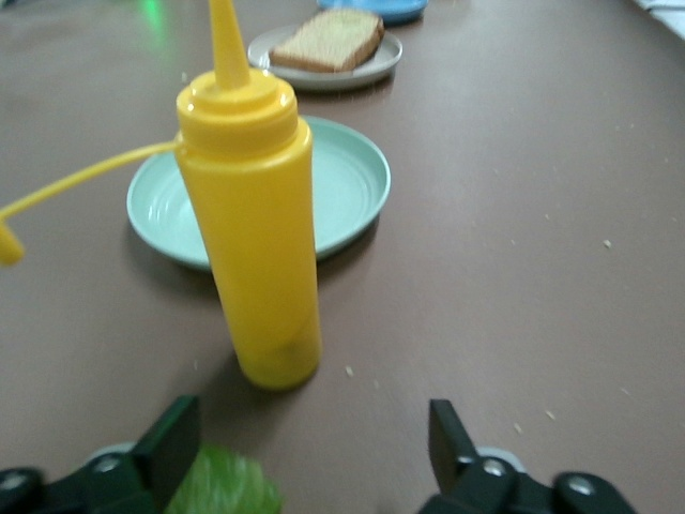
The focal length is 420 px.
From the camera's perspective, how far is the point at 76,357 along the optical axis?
235 mm

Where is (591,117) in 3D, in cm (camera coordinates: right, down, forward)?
(26.9, -15.5, 44.9)

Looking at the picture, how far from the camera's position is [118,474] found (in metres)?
0.10

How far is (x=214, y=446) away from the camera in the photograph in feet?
0.66

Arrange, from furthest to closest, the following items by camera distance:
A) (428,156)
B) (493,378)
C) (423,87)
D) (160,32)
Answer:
(160,32) → (423,87) → (428,156) → (493,378)

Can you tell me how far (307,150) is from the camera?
144 mm

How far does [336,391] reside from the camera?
221mm

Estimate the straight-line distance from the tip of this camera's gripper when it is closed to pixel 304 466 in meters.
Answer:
0.05

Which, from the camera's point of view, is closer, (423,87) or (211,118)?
(211,118)

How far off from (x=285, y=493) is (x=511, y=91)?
0.49 meters

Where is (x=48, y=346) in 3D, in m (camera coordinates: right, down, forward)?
(-0.173, 0.051, 0.240)

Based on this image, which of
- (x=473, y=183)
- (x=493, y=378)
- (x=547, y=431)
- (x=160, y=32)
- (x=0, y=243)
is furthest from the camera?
(x=160, y=32)

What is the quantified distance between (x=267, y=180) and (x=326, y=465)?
136mm

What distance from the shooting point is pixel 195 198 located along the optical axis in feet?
0.48

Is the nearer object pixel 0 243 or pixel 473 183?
pixel 0 243

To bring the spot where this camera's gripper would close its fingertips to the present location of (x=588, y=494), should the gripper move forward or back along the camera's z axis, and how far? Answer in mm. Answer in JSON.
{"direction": "back", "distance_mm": 71}

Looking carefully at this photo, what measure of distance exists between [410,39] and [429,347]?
0.56 metres

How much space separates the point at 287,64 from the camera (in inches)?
21.17

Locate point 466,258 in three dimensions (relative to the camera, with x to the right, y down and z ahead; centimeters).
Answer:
(8.6, 0.0, 29.3)

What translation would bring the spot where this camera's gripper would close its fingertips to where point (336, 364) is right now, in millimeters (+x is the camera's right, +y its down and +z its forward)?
(6, 0, 69)

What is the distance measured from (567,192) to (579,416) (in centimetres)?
20.7

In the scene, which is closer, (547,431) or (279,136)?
(279,136)

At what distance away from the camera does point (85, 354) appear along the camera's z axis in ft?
0.77

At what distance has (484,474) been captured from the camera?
102 millimetres

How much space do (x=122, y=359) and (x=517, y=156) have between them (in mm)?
364

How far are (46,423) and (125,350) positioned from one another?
0.162 feet

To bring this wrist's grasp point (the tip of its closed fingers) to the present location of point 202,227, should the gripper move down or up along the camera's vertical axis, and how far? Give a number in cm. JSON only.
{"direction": "up", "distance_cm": 7.2}
